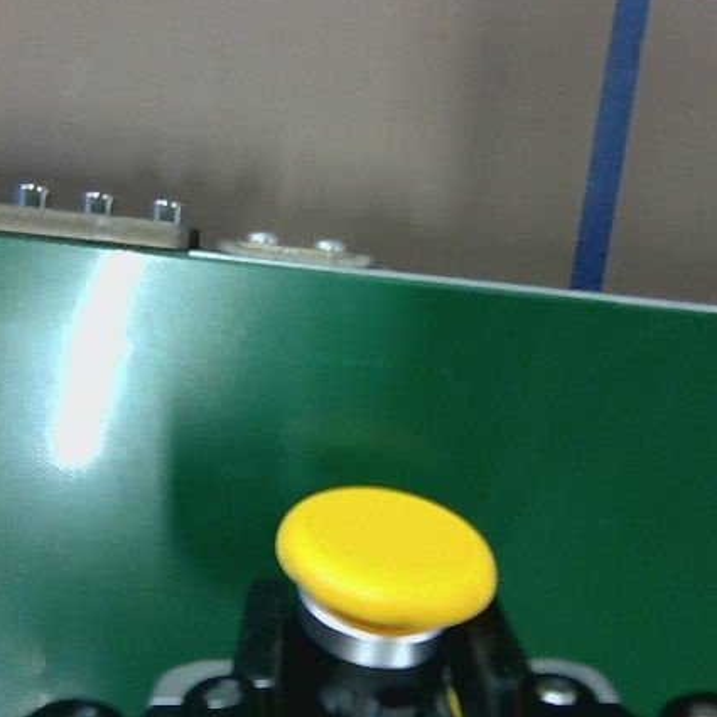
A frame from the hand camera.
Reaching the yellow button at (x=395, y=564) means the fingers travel 0.1 centimetres right, 2.2 centimetres up and 2.3 centimetres back.
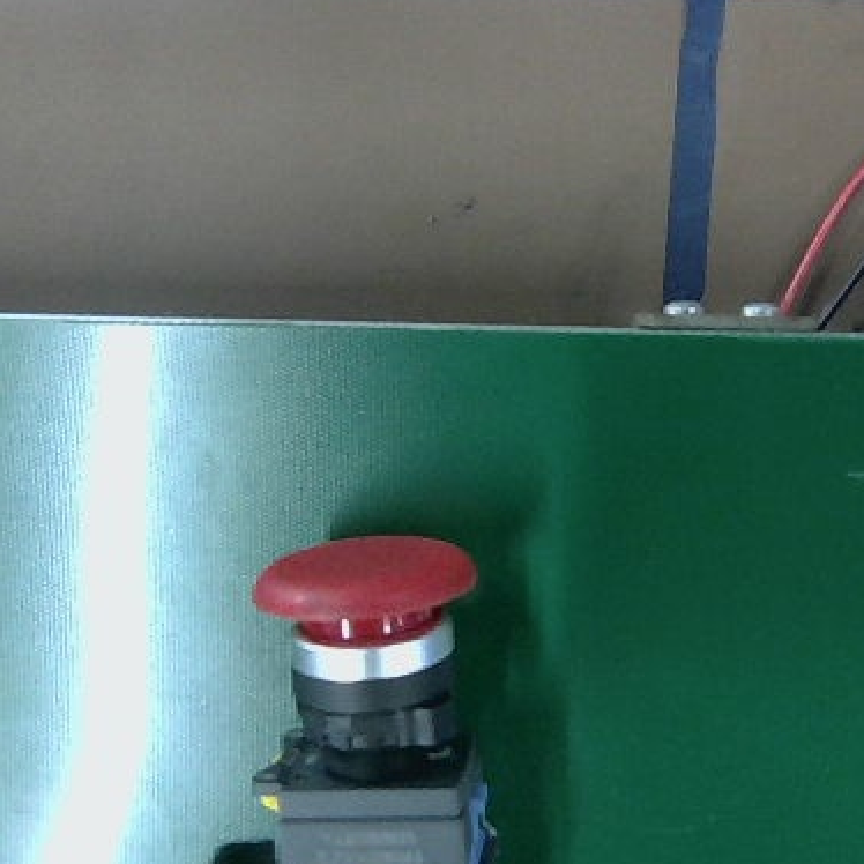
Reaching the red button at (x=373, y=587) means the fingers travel 3.7 centimetres left, 3.5 centimetres up and 3.0 centimetres forward.
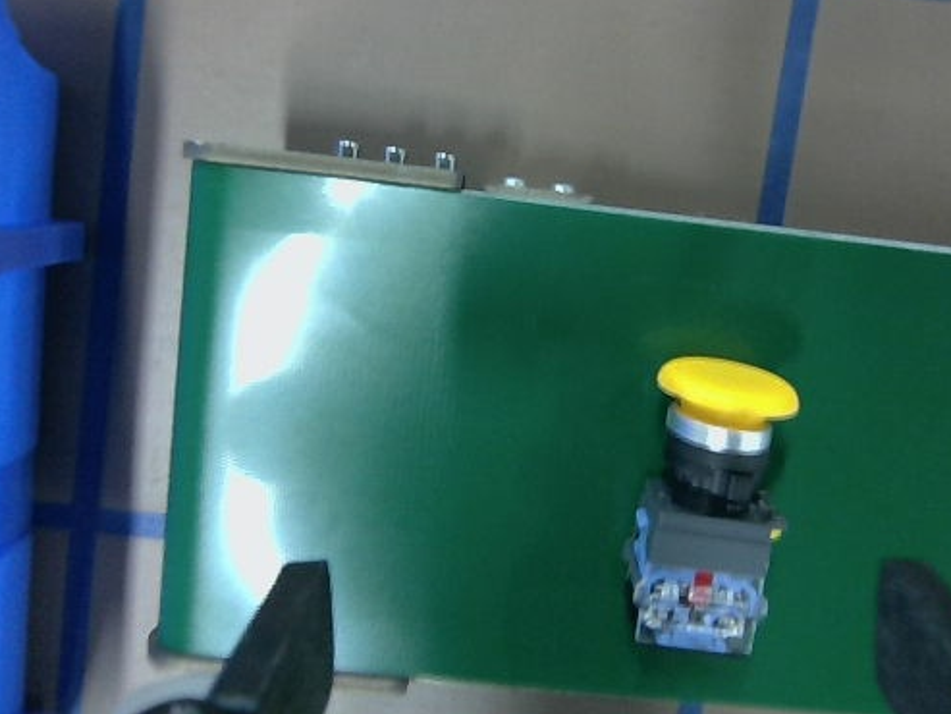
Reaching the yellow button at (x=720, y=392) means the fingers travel 3.8 centimetres right, 0.7 centimetres up and 9.8 centimetres forward.
